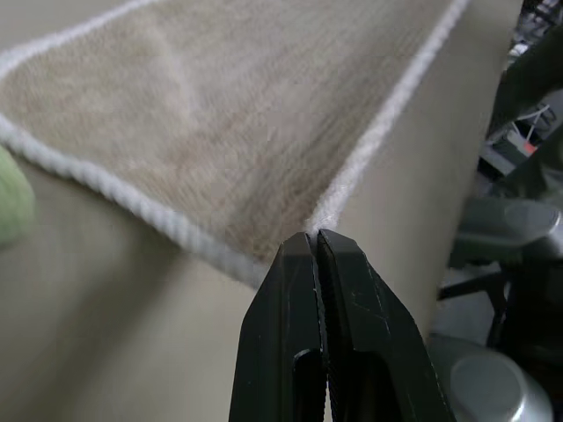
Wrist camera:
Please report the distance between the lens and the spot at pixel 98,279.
0.148 metres.
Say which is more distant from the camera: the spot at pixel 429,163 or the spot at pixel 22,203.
The spot at pixel 429,163.
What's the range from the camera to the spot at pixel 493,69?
0.323 metres.
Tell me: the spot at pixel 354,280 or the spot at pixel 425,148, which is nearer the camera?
The spot at pixel 354,280.
